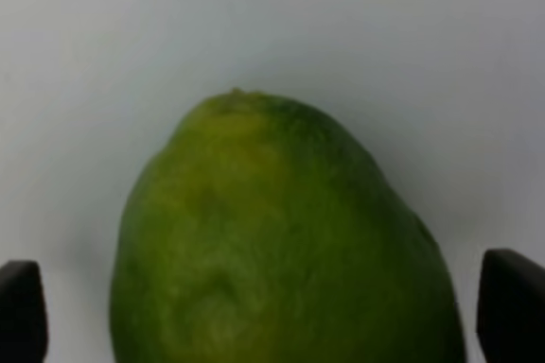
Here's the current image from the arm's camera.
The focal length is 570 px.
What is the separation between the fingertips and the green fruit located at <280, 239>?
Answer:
The green fruit located at <280, 239> is located 0.039 m from the end effector's fingertips.
